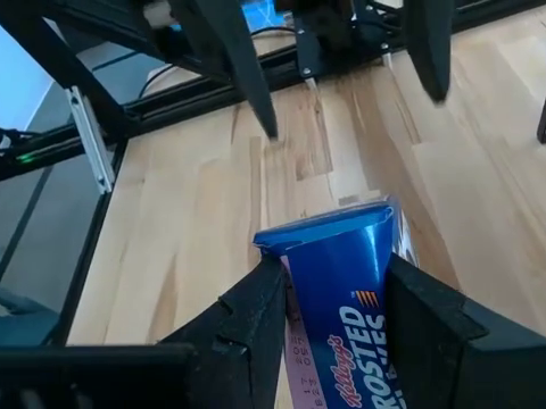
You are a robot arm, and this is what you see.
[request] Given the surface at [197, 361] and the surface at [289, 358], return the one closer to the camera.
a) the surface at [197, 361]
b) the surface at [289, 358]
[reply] a) the surface at [197, 361]
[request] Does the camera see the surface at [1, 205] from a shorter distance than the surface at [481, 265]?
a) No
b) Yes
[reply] a) No
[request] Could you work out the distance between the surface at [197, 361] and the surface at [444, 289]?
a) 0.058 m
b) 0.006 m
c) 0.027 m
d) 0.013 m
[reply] a) 0.058 m
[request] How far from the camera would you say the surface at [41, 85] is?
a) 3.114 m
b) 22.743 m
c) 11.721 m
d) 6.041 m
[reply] a) 3.114 m
